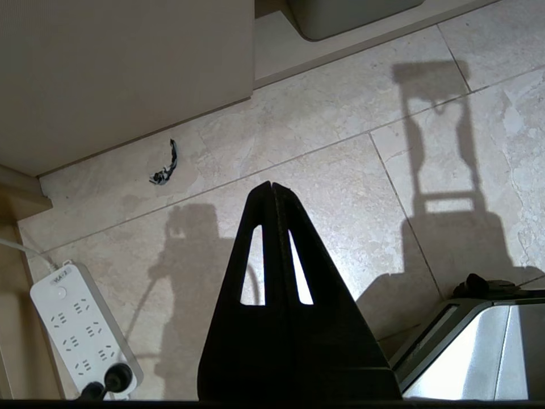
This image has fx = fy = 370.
For this image, determine the depth of the dark floor scrap at <172, 162>.
61.4 centimeters
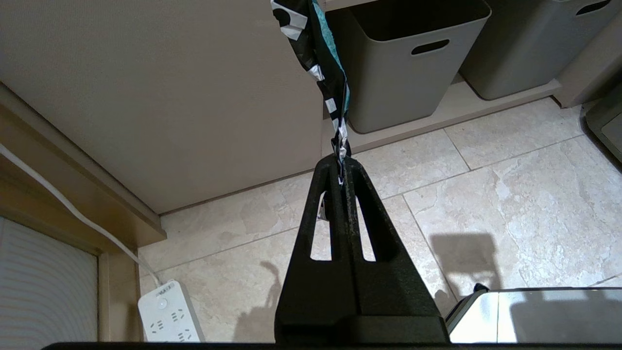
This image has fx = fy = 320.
For this image, determine the depth of the white power strip at <168, 313>.
60.6 centimeters
